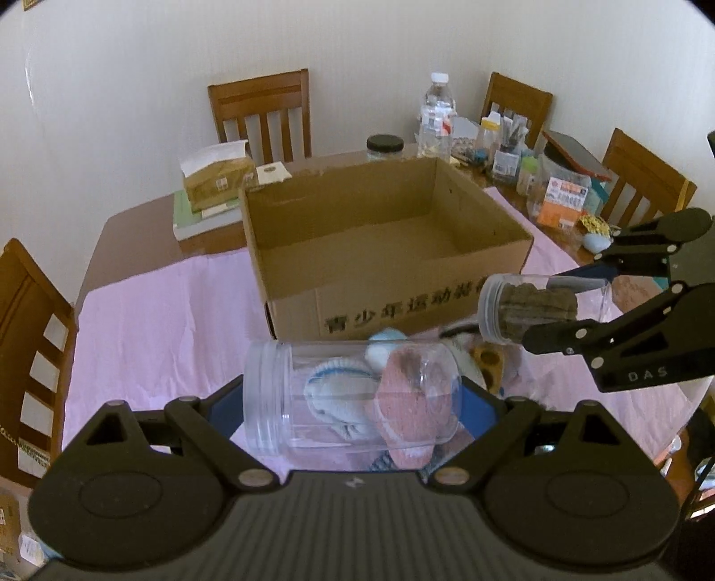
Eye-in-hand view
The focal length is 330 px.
1. How far is the wooden counter located at (130,237) from me, looking through this camera, in cm? Number only.
53.0
2. Is the distance from the camera to pixel (268,136) greater than the distance to pixel (559,258)? (Y/N)
Y
3. Which one is more in the foreground, pixel (208,191) or pixel (237,110)?
pixel (208,191)
4. ok so pixel (304,439) and pixel (575,205), which one is further away from the camera in this shot
pixel (575,205)
5. From this vantage point, how far off is pixel (267,223), in cm? Number only.
45.0
